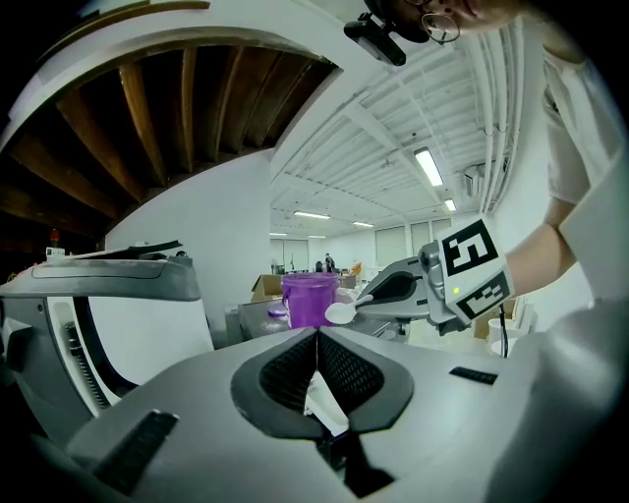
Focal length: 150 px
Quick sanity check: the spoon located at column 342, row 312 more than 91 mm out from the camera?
Yes
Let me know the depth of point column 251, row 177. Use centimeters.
~156.4 cm
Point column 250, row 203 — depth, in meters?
~1.595 m
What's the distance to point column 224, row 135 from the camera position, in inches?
~41.2 in
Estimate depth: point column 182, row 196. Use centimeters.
~109.5 cm
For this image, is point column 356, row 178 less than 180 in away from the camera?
Yes
